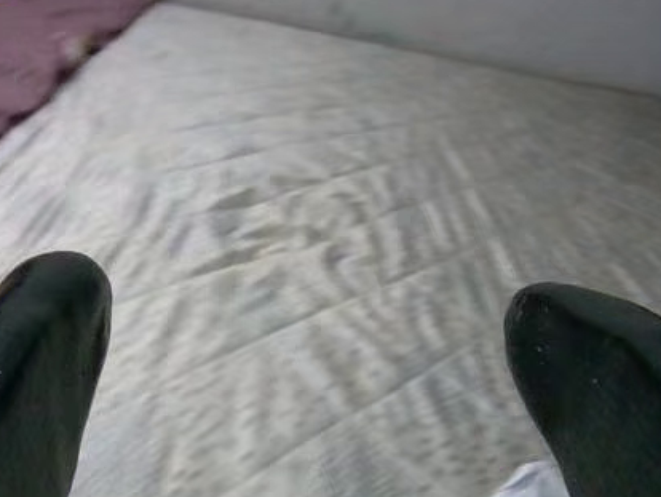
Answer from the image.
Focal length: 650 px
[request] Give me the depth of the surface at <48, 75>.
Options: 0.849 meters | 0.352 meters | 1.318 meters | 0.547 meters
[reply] 0.849 meters
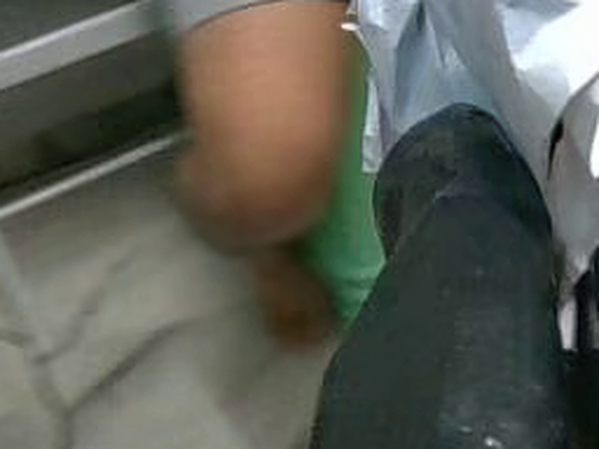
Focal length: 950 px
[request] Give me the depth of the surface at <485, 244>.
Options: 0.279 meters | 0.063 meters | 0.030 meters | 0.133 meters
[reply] 0.063 meters
